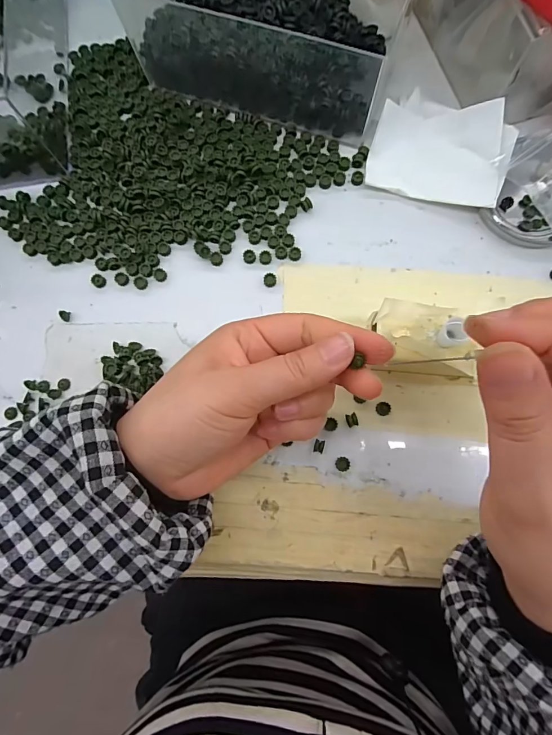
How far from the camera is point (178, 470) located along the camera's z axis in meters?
0.175

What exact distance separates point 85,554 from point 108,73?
338 mm

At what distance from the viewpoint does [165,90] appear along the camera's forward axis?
298mm

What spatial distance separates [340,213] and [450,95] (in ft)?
0.409

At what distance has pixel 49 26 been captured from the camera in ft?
1.023

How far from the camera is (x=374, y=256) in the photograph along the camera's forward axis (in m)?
0.272

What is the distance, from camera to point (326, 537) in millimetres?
239

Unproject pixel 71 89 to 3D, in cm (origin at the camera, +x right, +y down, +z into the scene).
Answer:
(-15.8, -21.4, 30.3)

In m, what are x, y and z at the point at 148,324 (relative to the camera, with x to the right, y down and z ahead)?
(-0.087, -0.030, 0.269)

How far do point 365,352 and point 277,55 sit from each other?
210mm

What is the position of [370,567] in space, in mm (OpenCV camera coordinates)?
(56, 119, 234)

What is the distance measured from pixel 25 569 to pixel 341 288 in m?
0.229

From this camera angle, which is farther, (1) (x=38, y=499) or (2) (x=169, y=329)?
(2) (x=169, y=329)

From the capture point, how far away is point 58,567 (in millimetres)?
169

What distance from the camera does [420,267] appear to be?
0.268 metres

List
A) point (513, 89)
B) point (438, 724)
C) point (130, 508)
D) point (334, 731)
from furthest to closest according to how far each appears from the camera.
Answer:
1. point (438, 724)
2. point (513, 89)
3. point (334, 731)
4. point (130, 508)

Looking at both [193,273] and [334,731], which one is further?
[193,273]

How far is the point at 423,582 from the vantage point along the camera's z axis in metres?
0.231

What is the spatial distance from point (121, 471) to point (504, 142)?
0.302 m

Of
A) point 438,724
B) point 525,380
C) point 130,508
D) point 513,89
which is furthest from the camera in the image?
point 438,724

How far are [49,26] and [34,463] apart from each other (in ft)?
1.144

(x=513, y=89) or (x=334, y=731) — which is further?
(x=513, y=89)

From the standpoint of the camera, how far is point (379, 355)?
177mm
